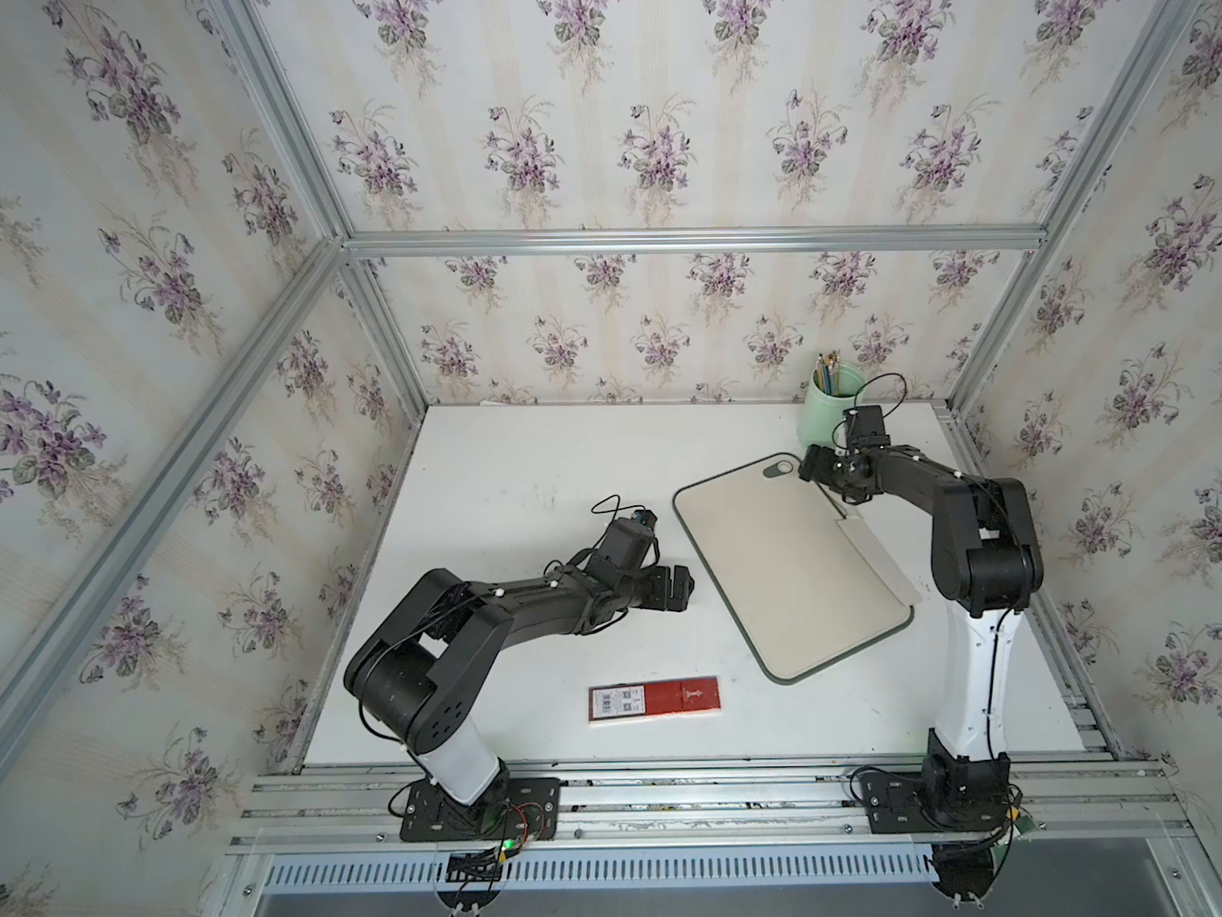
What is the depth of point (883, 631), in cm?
89.7
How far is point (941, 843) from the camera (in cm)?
72.7
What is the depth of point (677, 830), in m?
0.73
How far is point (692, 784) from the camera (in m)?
0.78
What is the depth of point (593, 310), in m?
1.11
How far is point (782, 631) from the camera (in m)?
0.90
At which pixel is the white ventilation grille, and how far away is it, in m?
(404, 872), 0.704 m
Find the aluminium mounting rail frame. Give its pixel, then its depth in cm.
(702, 805), 76.3 cm
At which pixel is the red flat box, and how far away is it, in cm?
(640, 699), 82.3 cm
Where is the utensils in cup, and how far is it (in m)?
(827, 367), 1.049 m
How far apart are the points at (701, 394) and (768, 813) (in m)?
0.80
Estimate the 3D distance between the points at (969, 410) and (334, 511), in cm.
128.4
